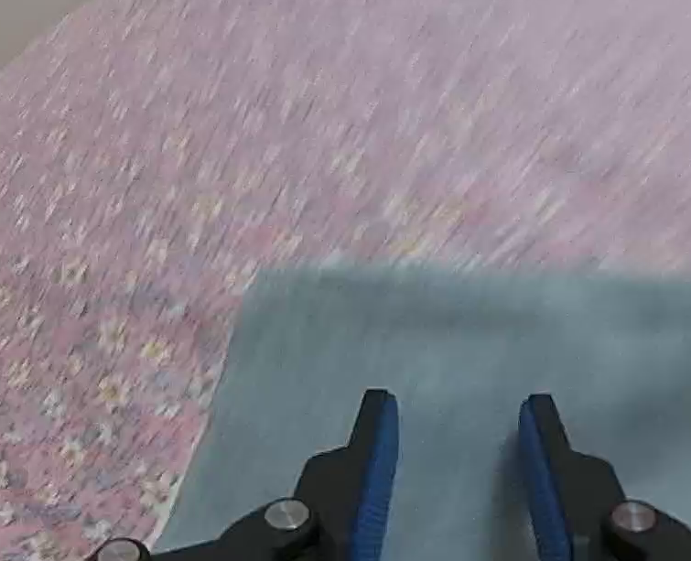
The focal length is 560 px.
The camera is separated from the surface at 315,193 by 171 millimeters.
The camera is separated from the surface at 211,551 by 80 millimeters.
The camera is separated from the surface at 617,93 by 194 millimeters.
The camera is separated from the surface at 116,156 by 195 millimeters.
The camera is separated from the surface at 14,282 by 165 millimeters.
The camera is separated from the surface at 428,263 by 151 millimeters.
